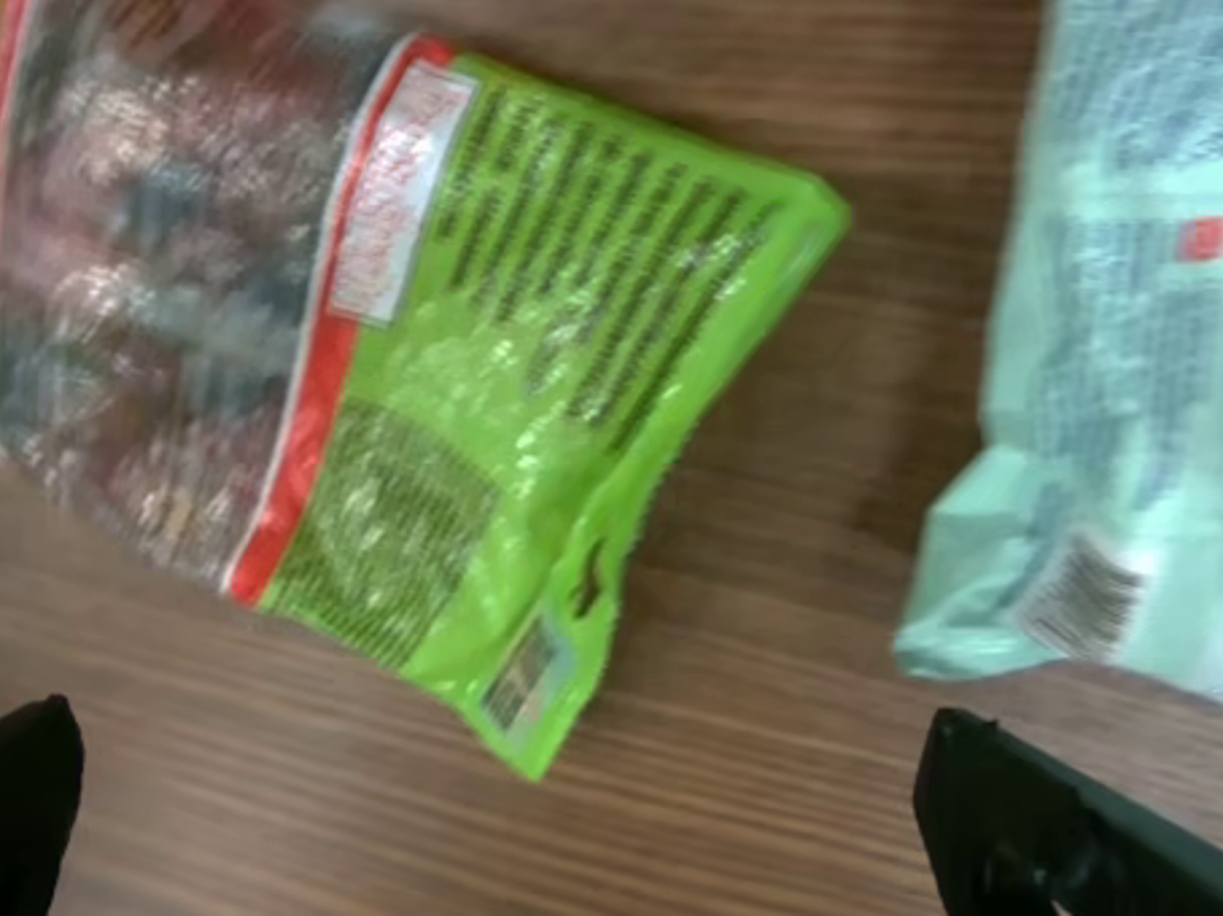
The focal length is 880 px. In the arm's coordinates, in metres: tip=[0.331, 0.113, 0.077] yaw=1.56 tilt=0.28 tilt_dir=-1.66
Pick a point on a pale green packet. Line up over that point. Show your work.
Pale green packet: pixel (1148, 526)
Going straight down, the gripper lands at: (608, 471)
Offset right in the picture: about 0.078 m
Offset up in the picture: about 0.009 m (measured parallel to the ground, though from here the point appears below the landing spot)
Picture right, in the arm's axes = (cos(yaw), sin(yaw)) = (cos(1.56), sin(1.56)) = (0.011, 1.000)
Picture up, in the arm's axes = (-sin(yaw), cos(yaw)) = (-1.000, 0.011)
Move = offset right * picture right + offset up * picture up = 0.078 * (0.011, 1.000) + 0.009 * (-1.000, 0.011) = (-0.008, 0.078) m
New position = tip + move = (0.331, 0.113) + (-0.008, 0.078) = (0.323, 0.191) m
Distance to move = sqrt((-0.008)^2 + 0.078^2) = 0.078 m
Already lined up (within 0.02 m)? 0.078 >= 0.02, so no
